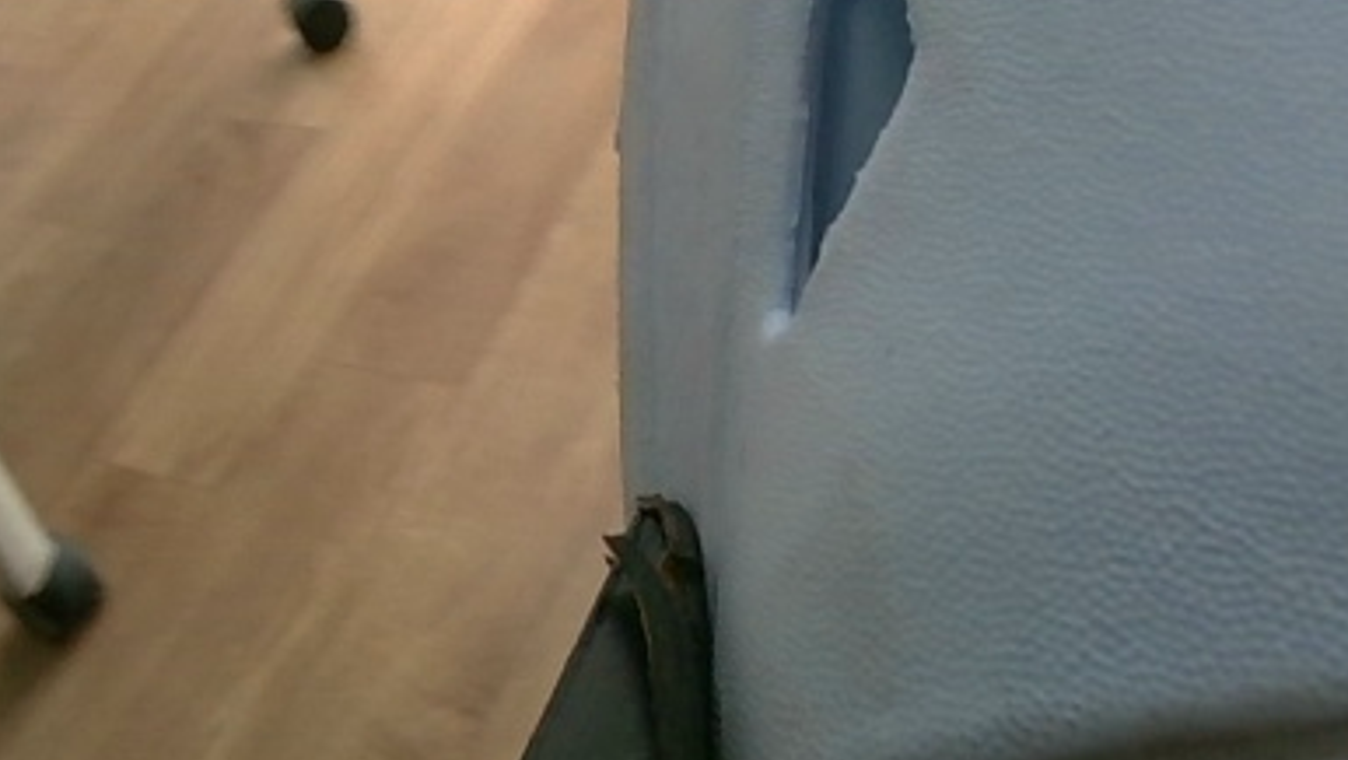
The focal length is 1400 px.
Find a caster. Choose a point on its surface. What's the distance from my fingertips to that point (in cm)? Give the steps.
Where the fingertips would meet: pixel (716, 542), depth ≈ 10.2 cm
Caster: pixel (71, 597), depth ≈ 81.3 cm
Ahead = object depth - fingertip depth = 81.3 - 10.2 = 71.1 cm
Right of the fingertips ≈ -31.4 cm
Down from the fingertips ≈ 18.2 cm
Distance = sqrt(ahead^2 + right^2 + down^2) = sqrt(71.1^2 + (-31.4)^2 + 18.2^2) = 79.8 cm
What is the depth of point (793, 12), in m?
0.083
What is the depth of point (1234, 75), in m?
0.063
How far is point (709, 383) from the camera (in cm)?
8.6
